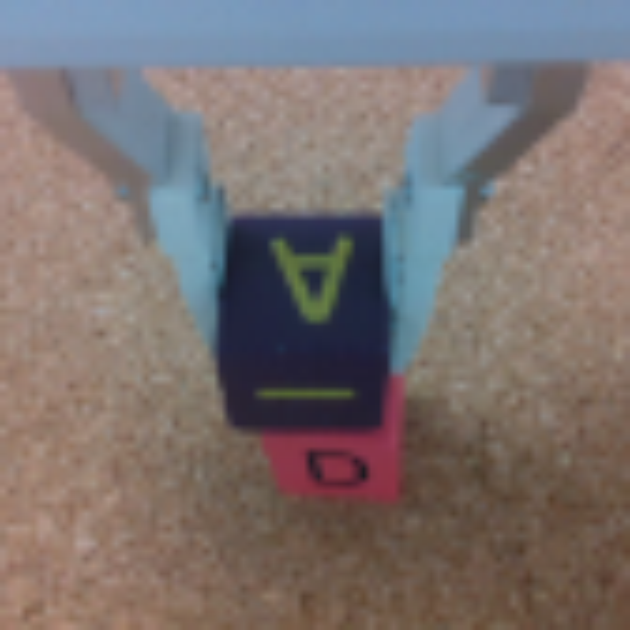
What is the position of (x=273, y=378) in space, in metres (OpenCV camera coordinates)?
(-0.010, 0.013, 0.168)

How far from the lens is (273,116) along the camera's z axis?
1.055ft

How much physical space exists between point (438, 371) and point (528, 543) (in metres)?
0.058

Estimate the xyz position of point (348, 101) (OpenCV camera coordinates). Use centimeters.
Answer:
(1.1, -8.8, 32.2)

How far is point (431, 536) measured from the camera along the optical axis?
213 millimetres

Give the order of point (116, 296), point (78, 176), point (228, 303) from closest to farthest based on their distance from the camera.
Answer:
1. point (228, 303)
2. point (116, 296)
3. point (78, 176)

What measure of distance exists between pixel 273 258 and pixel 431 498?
8.9 cm

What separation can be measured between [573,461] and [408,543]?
5.2 centimetres

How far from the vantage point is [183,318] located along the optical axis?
0.265 meters

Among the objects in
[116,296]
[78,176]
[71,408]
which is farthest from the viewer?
[78,176]

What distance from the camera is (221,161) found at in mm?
309

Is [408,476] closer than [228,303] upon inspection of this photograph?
No

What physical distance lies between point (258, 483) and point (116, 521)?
0.041 meters

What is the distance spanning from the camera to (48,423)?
245 millimetres

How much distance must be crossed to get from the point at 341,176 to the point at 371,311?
14.3cm

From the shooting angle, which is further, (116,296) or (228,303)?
(116,296)

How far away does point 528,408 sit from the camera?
0.232 m

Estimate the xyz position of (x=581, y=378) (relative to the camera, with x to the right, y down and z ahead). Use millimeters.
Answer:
(77, 19, 236)

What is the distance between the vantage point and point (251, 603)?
20.7 cm

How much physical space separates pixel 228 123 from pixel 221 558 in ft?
0.590

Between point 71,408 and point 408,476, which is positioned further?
point 71,408

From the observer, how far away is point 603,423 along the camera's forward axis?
227mm

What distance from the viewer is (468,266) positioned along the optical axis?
266 mm
